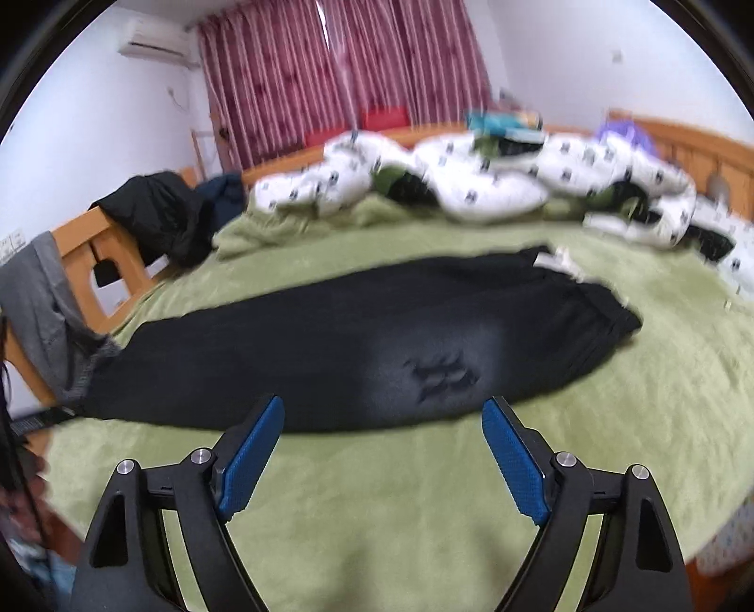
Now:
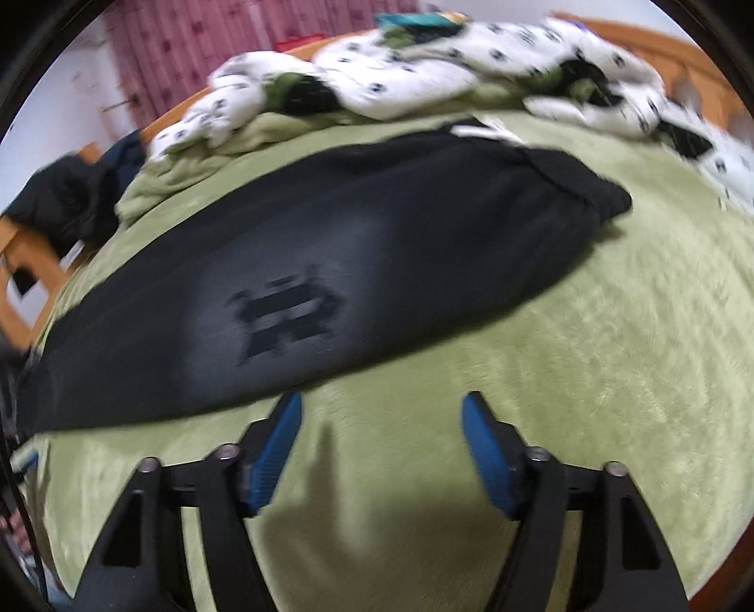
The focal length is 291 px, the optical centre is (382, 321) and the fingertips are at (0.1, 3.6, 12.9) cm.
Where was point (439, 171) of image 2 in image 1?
[530, 297]
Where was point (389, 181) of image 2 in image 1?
[500, 300]
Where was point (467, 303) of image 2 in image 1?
[543, 381]
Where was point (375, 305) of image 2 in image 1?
[497, 380]
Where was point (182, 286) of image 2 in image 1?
[354, 344]
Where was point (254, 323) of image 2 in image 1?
[424, 381]
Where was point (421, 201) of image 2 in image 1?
[520, 318]
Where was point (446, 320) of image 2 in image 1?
[532, 389]
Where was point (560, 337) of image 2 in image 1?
[587, 404]
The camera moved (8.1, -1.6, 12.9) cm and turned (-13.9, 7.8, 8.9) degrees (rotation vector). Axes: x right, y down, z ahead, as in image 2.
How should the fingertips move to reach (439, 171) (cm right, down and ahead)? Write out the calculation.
Match in image 1: (530, 297)
Lens distortion: too large to triangulate
Depth by eye ≈ 19.4 cm
Right of the camera ≈ 4.3 cm
Down from the camera ≈ -11.2 cm
From the fingertips = (right, down, depth) - fingertips = (4.3, -11.2, 19.4) - (0.1, 3.6, 12.9) = (4.2, -14.8, 6.5) cm
Between the fingers? no
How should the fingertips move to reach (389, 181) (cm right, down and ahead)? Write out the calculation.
Match in image 1: (500, 300)
Lens distortion: too large to triangulate
Depth by eye ≈ 19.7 cm
Right of the camera ≈ 0.5 cm
Down from the camera ≈ -10.3 cm
From the fingertips = (right, down, depth) - fingertips = (0.5, -10.3, 19.7) - (0.1, 3.6, 12.9) = (0.4, -13.9, 6.8) cm
Between the fingers? no
